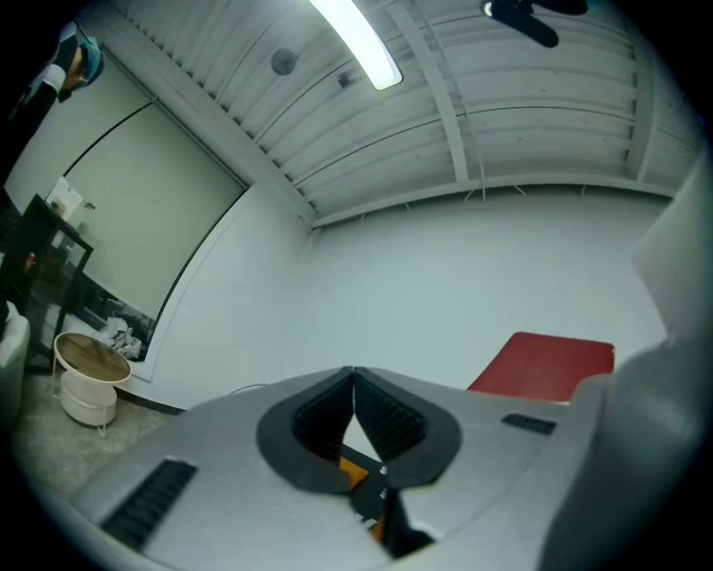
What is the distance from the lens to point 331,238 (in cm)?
215.5

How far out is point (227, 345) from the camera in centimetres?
140.1

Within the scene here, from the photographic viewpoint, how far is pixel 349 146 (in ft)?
4.645

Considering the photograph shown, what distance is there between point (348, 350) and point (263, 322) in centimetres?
113.0

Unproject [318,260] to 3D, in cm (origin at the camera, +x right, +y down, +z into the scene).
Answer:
(-47.8, -33.4, 202.4)

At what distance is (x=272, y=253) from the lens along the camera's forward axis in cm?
188.9

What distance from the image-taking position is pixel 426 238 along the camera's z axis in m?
1.415

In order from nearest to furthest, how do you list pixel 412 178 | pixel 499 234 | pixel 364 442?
pixel 364 442, pixel 499 234, pixel 412 178

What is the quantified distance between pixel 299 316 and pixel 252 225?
1.154 metres

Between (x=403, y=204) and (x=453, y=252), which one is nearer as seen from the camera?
(x=453, y=252)

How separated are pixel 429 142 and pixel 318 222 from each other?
169.4cm

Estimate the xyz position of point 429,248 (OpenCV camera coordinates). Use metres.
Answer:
(0.619, -0.336, 1.348)

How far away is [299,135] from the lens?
4.535ft

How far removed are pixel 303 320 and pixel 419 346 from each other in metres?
1.108

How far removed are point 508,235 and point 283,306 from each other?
231.9cm

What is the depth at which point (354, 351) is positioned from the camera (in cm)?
119.0

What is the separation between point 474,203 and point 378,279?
3.991ft

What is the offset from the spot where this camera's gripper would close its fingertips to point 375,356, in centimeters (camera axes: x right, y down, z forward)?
(12.3, 42.1, 99.3)

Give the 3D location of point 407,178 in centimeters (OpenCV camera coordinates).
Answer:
(53.9, -116.4, 157.9)

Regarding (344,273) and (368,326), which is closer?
(368,326)

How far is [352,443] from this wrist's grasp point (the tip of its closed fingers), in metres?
1.149

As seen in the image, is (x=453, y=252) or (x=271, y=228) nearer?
(x=453, y=252)

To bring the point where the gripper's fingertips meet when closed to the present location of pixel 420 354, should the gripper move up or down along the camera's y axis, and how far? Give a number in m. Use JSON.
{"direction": "down", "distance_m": 0.364}

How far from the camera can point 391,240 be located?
1606 millimetres

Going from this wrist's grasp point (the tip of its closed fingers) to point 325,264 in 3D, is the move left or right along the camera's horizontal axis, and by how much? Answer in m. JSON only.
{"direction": "left", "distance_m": 0.365}

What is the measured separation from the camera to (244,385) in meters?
1.454

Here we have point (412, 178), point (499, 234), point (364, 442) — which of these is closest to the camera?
point (364, 442)
